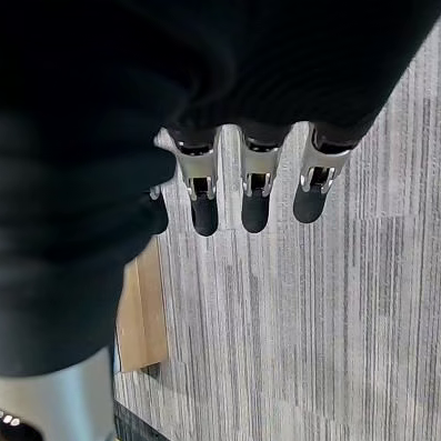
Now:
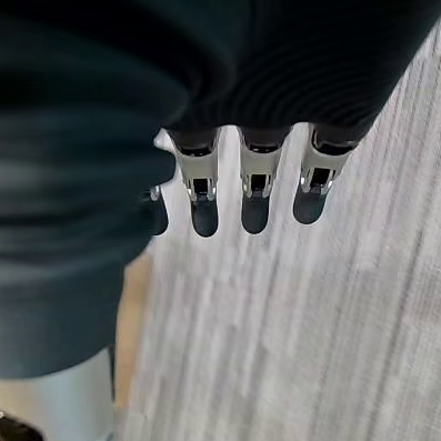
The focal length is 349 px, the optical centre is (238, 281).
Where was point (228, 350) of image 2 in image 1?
[227, 287]
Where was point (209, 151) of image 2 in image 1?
on the gripper
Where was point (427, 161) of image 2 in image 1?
hidden
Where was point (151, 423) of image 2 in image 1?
[189, 366]
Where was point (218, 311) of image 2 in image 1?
[213, 257]
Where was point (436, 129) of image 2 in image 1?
hidden
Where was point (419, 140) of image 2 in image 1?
hidden
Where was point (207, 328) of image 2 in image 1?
[208, 274]
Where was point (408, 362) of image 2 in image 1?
[359, 252]
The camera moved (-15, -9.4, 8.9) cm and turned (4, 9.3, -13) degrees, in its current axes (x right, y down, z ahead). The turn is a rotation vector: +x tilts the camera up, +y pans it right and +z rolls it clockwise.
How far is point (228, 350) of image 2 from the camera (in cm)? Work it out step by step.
Match in image 1: (227, 287)
Lens distortion: small
Corrected for the turn = (227, 287) rotated by (-4, -9.3, 13) degrees = (166, 302)
Shift in x = 166 - 228 = -62 px
Pixels from centre = 166 - 238 = -72 px
Depth = (focal length * move right - pixels from centre * move ahead) / shift = (349 * (-15) - (-72) * 8.9) / (-62) = (-5235 - (-640.8)) / (-62) = -4594.2 / (-62) = 74.1 cm
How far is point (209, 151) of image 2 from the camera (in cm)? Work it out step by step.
Match in image 1: it moves with the camera, so can't triangulate
Depth: about 14.1 cm
